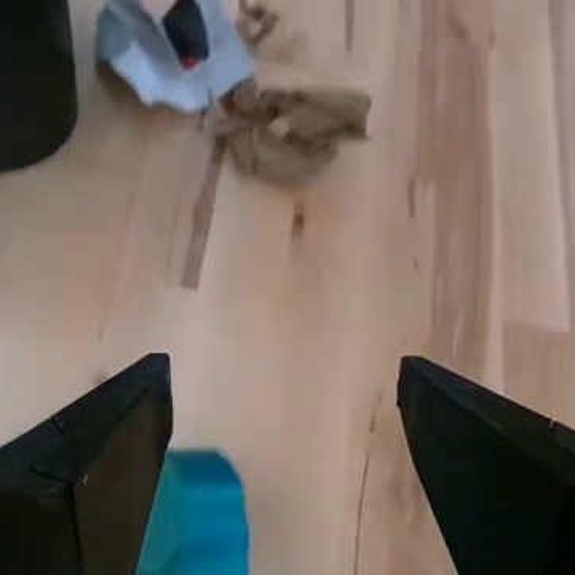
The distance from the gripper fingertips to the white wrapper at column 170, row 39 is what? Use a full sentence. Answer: The gap between the jaw tips and the white wrapper at column 170, row 39 is about 27.3 cm.
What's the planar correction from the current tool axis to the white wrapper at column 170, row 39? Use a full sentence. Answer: To center the white wrapper at column 170, row 39 on the tool axis, the gripper moves 5.7 cm left and 9.3 cm up.
